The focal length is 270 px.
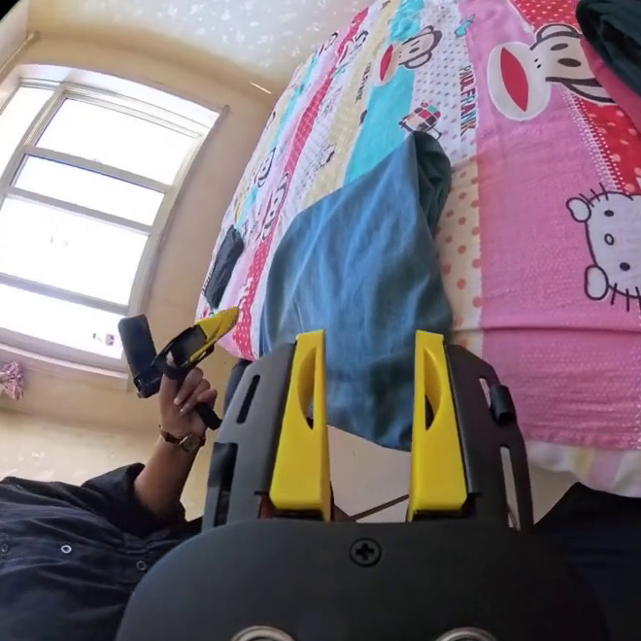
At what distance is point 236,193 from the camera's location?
108.6 cm

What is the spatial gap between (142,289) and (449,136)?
5.079 ft

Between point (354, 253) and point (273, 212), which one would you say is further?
point (273, 212)

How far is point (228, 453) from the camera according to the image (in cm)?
7.1

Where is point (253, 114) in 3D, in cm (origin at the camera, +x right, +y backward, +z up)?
(-48.0, -150.5, 135.0)

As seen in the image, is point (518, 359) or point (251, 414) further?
point (518, 359)

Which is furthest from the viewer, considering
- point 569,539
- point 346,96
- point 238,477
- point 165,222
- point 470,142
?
point 165,222

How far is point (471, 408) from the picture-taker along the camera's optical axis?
72 mm

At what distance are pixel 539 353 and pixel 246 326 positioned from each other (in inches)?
18.96

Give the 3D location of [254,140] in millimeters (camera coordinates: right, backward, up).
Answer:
(-450, -1534, 1145)

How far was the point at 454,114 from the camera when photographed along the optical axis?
23.8cm

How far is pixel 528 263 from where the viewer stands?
0.444 feet

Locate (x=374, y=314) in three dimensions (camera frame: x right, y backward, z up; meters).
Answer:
(0.040, -0.198, 0.005)

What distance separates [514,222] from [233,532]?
21.5cm

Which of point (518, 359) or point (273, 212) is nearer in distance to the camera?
point (518, 359)

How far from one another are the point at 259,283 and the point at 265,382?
0.44 m

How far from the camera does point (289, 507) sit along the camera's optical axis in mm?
58

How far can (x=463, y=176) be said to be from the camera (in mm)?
202

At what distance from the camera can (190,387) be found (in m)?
0.34

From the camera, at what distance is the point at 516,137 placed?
0.529ft

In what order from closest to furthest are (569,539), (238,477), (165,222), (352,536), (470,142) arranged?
(352,536), (238,477), (569,539), (470,142), (165,222)

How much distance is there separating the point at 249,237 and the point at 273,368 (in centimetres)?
71.2

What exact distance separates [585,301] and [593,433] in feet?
0.24
